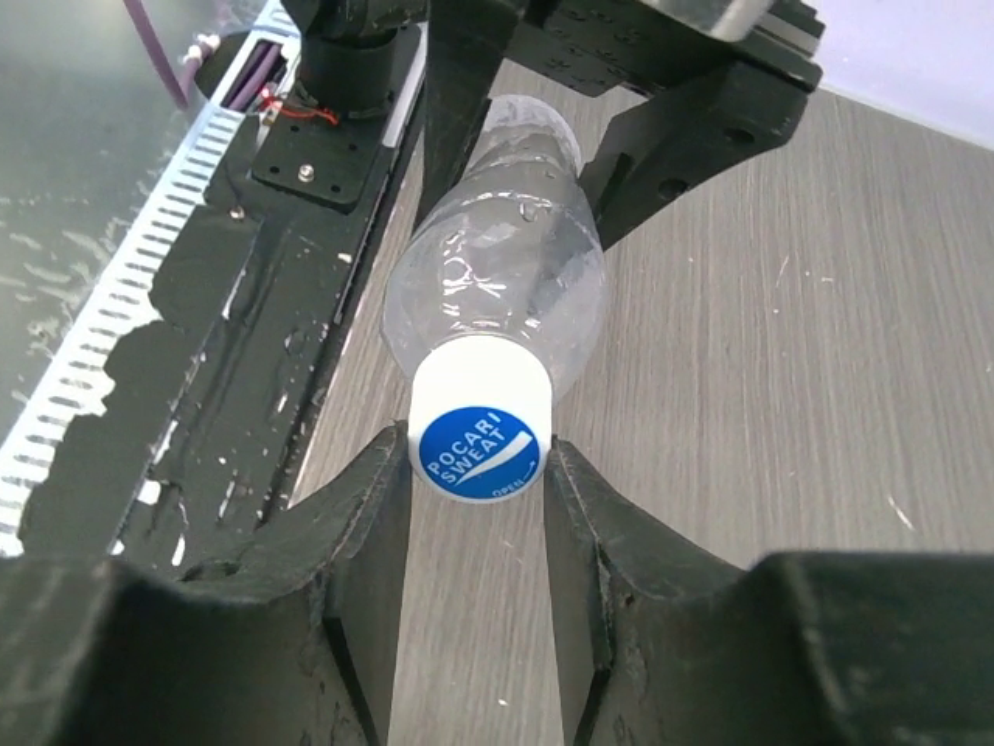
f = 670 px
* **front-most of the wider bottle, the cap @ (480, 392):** The cap
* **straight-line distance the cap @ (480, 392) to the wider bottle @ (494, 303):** 33 millimeters
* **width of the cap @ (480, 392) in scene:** 29 millimeters
